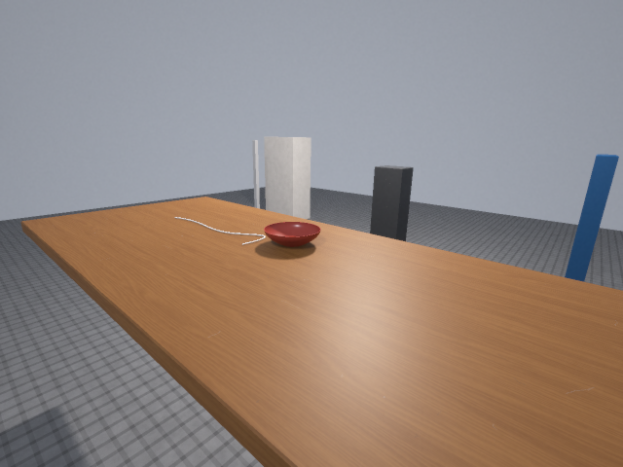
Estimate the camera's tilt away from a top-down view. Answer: ~74 deg
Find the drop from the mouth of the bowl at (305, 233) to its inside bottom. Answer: ~0.027 m
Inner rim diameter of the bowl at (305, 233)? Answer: ~0.121 m
